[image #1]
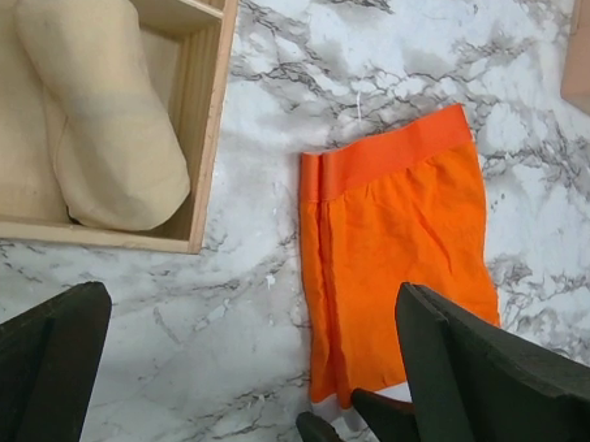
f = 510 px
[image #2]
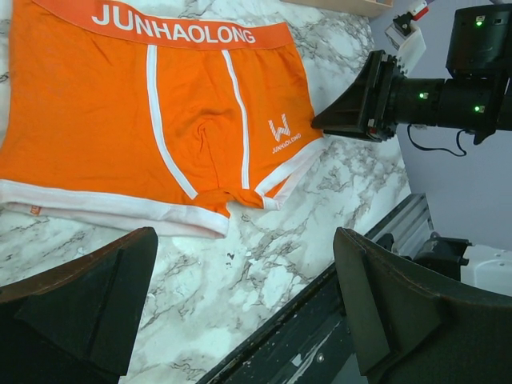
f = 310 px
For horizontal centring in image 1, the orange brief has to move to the left.
